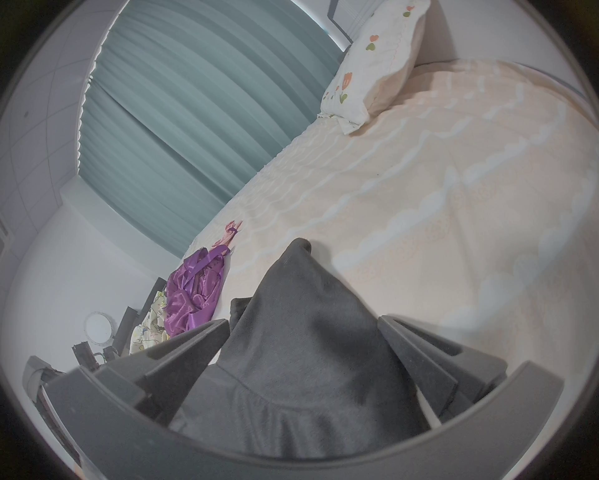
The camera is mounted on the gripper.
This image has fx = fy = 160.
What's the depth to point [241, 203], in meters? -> 0.724 m
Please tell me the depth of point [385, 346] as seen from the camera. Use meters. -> 0.073 m
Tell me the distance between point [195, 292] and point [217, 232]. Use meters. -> 0.468 m
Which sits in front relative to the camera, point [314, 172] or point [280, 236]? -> point [280, 236]
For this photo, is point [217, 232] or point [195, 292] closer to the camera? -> point [195, 292]
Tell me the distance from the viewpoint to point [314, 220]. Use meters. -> 0.201 m
